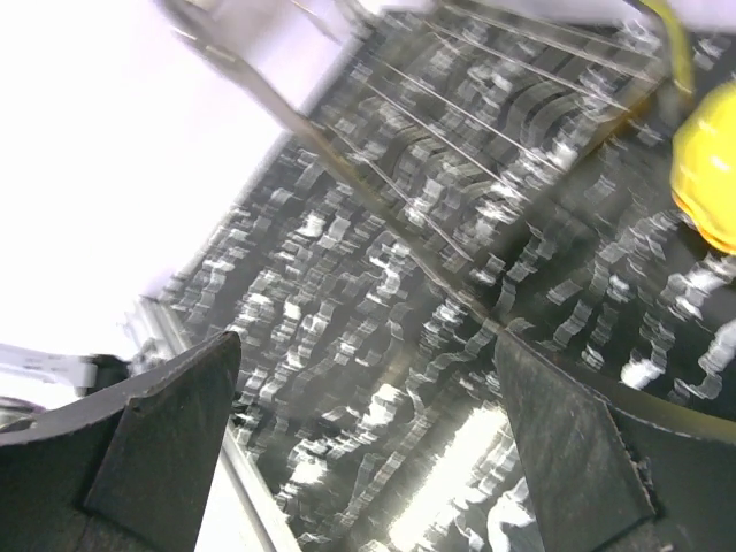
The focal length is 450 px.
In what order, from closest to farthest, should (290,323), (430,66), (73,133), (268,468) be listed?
(268,468) < (290,323) < (430,66) < (73,133)

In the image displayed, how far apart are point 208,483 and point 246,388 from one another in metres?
0.539

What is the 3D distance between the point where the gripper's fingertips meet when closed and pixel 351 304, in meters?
0.435

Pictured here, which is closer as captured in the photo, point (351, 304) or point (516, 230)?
point (516, 230)

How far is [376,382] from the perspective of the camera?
1.685 feet

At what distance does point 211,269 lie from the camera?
812mm

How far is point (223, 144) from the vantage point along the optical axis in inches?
34.98

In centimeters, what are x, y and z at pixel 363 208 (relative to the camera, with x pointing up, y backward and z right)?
(10.3, -64.3, -1.2)

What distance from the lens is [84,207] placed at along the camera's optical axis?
0.799 meters

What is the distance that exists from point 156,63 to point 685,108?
0.774 m

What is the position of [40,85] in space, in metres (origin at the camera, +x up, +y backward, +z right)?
(0.301, -0.687, -0.512)

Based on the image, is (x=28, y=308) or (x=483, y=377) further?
(x=28, y=308)

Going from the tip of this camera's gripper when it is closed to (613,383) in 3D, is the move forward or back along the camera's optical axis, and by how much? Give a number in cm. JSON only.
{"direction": "back", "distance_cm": 5.4}

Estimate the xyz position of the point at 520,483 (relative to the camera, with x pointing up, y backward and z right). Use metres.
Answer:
(-0.176, -0.388, 0.128)

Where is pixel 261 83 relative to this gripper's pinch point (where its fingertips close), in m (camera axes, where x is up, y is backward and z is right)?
(0.120, -0.080, -0.055)

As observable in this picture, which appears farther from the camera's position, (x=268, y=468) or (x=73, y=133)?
(x=73, y=133)

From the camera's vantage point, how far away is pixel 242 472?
0.576m

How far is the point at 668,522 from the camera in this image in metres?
0.066

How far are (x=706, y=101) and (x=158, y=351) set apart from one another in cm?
84.4

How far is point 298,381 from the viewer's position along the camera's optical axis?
58.4 centimetres

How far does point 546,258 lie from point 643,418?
1.340 ft

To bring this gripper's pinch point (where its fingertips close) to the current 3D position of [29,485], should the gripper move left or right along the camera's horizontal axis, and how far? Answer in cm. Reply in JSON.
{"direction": "left", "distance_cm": 4.3}

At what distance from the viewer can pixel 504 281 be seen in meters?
0.474

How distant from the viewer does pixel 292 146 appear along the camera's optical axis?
0.822 m

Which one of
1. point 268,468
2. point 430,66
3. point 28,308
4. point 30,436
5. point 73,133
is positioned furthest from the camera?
point 28,308

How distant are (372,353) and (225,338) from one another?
40.7 cm

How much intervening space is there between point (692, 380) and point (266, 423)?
46.9 cm
